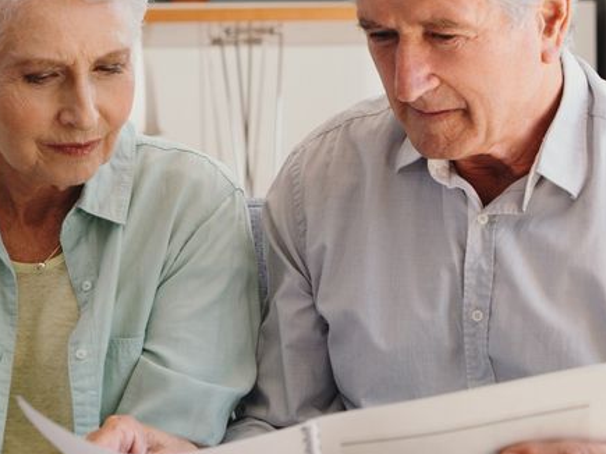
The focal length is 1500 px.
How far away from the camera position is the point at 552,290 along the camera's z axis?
4.91ft

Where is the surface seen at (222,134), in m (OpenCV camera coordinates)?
(-0.28, -0.32, 5.23)

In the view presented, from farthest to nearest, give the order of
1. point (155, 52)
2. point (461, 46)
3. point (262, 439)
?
point (155, 52) > point (461, 46) > point (262, 439)

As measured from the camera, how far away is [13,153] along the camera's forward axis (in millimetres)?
1608

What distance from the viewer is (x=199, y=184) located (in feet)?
5.52

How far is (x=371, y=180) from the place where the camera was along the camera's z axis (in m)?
1.60

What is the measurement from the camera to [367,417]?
3.55ft

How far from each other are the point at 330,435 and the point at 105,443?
0.35 meters

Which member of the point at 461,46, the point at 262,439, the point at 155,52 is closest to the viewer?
the point at 262,439

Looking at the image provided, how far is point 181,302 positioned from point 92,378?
0.39 ft

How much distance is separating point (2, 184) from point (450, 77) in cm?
53

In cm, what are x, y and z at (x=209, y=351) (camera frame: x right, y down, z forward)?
(-10, 13, 157)

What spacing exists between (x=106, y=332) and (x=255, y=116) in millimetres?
3679

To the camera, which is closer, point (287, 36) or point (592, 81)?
point (592, 81)

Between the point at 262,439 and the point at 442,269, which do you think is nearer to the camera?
the point at 262,439

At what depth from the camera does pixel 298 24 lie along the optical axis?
5.20m

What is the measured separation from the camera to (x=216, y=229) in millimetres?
1648

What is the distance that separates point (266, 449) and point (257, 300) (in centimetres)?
58

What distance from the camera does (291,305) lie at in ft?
5.24

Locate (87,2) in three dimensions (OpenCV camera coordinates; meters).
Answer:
(-0.22, -0.23, 1.57)

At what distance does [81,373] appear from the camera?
158cm

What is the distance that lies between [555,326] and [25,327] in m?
0.57

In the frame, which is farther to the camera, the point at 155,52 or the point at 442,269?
the point at 155,52
